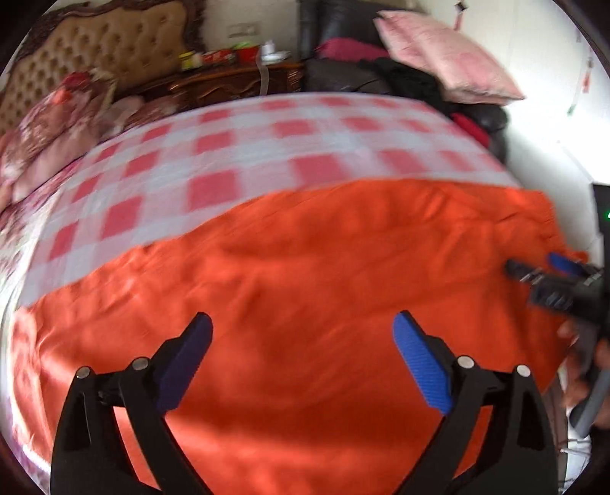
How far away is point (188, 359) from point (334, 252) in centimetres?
11.7

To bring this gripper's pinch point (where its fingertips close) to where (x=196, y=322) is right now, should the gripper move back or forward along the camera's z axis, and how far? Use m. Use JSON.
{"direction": "back", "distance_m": 0.038}

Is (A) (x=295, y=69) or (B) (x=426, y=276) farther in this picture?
(A) (x=295, y=69)

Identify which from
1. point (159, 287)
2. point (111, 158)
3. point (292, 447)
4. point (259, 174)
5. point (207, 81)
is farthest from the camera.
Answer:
point (207, 81)

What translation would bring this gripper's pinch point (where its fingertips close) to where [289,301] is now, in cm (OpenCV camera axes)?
(-0.9, -0.3, 1.6)

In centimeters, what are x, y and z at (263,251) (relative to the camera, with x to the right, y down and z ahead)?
(-2.8, 0.1, 16.0)

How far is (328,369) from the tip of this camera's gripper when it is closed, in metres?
0.04

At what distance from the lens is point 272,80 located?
801 mm

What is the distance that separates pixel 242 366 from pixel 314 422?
0.05 meters

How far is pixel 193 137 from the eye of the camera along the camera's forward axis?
293 millimetres

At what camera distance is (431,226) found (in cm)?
18.4

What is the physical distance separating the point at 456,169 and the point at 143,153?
46.3cm

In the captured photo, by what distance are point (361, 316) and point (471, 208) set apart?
0.17 metres

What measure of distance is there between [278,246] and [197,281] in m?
0.06

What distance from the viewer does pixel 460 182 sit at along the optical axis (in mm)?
225

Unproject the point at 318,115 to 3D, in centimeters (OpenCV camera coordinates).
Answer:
(2.3, -21.4, 33.2)

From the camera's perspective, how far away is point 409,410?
0.351 ft

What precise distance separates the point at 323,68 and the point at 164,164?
744 millimetres

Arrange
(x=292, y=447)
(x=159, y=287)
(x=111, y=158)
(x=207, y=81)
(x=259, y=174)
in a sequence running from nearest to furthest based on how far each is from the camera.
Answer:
(x=292, y=447)
(x=159, y=287)
(x=259, y=174)
(x=111, y=158)
(x=207, y=81)

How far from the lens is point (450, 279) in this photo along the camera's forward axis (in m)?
0.16

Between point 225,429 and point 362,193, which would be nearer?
point 225,429

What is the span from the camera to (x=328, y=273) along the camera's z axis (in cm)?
15.7

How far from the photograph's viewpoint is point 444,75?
537 mm

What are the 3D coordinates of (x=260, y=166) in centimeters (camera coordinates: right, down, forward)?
(-4.8, -9.1, 24.3)

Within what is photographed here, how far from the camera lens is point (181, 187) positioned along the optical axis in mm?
224

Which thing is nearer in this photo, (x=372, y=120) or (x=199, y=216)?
(x=199, y=216)

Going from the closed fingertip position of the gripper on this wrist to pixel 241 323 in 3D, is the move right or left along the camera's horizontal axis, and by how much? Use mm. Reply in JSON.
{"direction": "left", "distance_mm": 38}
